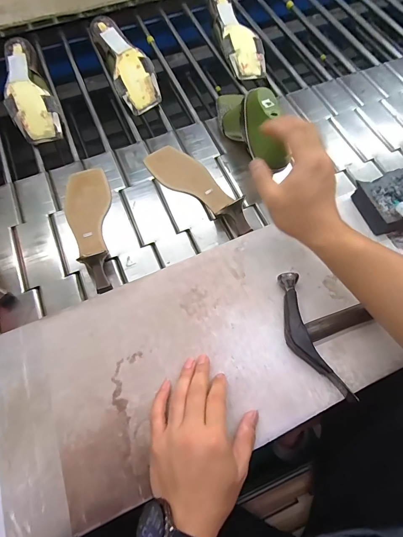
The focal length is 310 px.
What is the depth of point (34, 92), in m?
0.588
